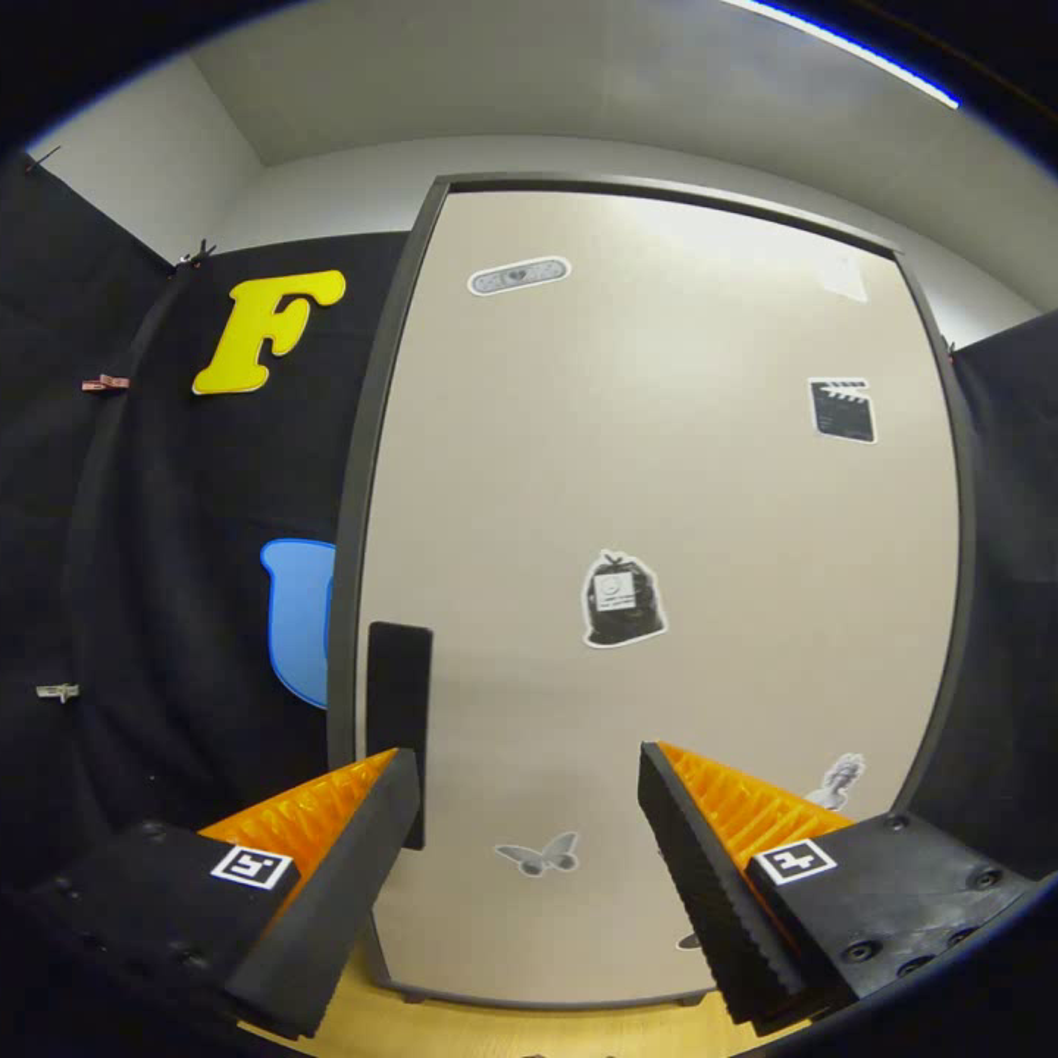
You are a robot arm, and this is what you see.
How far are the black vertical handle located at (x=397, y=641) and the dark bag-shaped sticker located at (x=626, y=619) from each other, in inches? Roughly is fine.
5

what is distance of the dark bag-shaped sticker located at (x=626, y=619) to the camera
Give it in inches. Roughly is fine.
9

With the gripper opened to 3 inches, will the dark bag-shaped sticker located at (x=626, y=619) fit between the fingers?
Yes

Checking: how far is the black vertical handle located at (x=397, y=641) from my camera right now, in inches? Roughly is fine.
9

